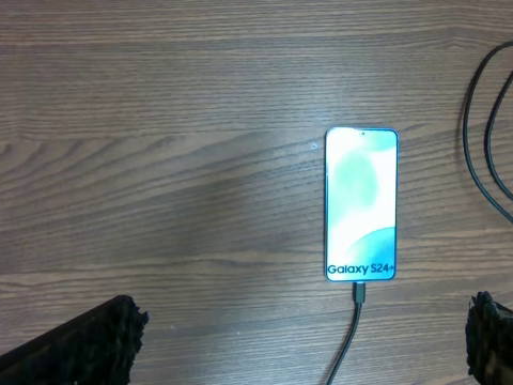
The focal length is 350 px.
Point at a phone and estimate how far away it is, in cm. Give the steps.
Location: (361, 149)
Endpoints: (361, 128), (361, 280)
Apparent size = 280 - 128 = 152 px
Real size ≈ 15.7 cm
Depth = focal length × real size / apparent size = 350 × 15.7 / 152 = 36.2 cm
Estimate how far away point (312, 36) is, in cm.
35.3
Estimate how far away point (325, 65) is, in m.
0.356
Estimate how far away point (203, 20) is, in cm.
33.8
